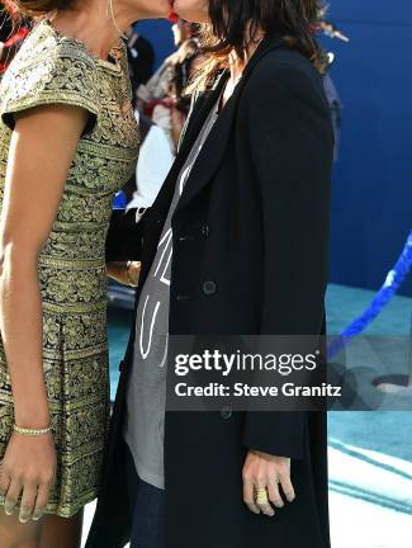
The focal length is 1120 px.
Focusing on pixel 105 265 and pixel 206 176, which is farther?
pixel 105 265

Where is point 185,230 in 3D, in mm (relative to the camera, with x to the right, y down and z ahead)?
(-38, -83, 2117)

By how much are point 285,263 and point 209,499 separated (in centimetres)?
48

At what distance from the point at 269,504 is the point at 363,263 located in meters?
5.43

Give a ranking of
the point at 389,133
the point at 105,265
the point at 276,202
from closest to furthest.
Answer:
the point at 276,202, the point at 105,265, the point at 389,133

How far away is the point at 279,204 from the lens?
2.00 m

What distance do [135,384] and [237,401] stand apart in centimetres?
28

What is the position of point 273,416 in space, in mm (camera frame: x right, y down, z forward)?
(122, 259, 2051)

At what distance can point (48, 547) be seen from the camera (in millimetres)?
2504

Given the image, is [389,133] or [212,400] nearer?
[212,400]

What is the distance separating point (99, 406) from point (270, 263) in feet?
2.01

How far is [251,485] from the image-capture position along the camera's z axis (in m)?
2.11

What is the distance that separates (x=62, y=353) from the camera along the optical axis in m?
2.28

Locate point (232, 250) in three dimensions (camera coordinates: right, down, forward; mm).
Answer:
(49, -43, 2077)

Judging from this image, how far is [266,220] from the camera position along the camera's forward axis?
2006mm

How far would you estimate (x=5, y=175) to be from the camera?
220 cm

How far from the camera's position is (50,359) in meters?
2.26

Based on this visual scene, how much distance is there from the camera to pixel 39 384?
2169 millimetres

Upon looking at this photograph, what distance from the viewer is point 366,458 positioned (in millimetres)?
4628

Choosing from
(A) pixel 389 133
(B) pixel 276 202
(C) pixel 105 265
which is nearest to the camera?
(B) pixel 276 202

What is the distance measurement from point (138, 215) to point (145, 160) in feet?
9.93

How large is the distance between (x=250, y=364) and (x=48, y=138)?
0.57 meters

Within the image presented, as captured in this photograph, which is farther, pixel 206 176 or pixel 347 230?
pixel 347 230
